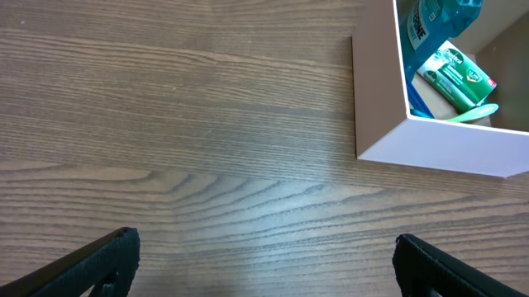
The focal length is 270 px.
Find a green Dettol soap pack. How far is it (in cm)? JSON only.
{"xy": [450, 71], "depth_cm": 32.9}
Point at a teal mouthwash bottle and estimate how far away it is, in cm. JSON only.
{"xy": [438, 19], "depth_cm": 24.1}
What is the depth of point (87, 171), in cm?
27.1
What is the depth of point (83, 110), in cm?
29.5
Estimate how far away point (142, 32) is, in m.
0.340
